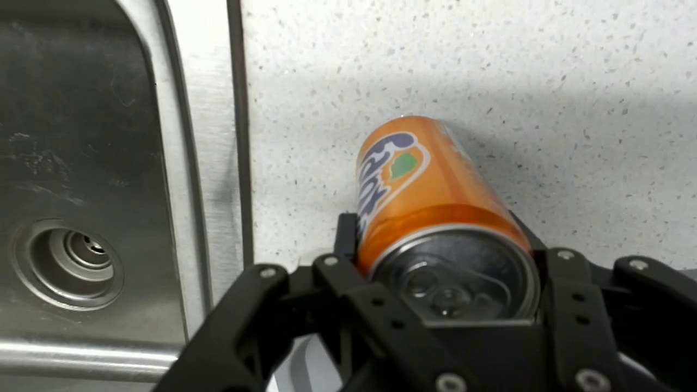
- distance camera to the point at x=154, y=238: 406 mm
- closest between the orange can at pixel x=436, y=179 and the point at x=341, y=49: The orange can at pixel x=436, y=179
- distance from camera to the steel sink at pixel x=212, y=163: 226 mm
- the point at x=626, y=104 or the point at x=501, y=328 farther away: The point at x=626, y=104
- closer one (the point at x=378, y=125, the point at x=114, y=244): The point at x=378, y=125
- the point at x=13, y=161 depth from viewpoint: 371 mm
